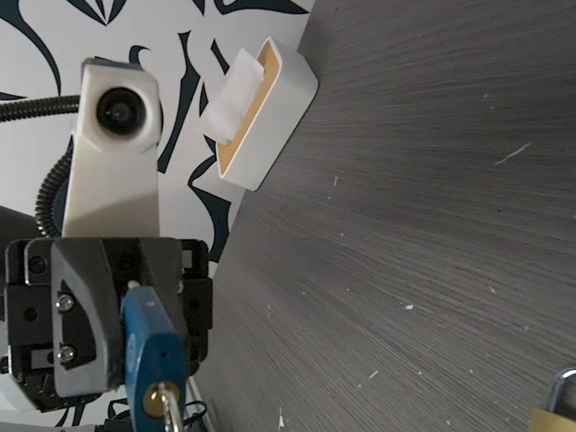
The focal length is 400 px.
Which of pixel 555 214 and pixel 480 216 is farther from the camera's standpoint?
pixel 480 216

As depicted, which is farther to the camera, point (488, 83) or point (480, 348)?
point (488, 83)

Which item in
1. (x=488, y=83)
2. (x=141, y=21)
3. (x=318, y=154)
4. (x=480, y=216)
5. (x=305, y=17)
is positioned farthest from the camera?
(x=305, y=17)

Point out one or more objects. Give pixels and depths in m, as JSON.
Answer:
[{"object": "silver key", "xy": [171, 429], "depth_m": 0.101}, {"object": "blue padlock", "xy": [152, 371], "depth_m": 0.099}]

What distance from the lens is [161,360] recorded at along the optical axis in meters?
0.10

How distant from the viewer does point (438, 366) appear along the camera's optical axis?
28.8 centimetres

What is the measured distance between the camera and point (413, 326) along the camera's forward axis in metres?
0.32

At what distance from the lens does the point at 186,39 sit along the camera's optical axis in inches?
26.39

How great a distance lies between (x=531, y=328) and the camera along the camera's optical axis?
0.25 m

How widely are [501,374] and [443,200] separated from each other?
0.13 metres

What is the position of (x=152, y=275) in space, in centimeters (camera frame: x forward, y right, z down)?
(15.9, -5.7, 2.3)

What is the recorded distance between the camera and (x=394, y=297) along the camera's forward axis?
1.113 ft

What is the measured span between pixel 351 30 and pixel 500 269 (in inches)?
14.57

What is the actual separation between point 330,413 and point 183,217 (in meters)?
0.46

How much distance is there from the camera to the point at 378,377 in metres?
0.32

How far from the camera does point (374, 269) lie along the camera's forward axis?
370 mm

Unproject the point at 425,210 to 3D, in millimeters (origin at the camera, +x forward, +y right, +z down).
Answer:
(348, 103, -2)

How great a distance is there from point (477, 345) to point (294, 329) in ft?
0.65
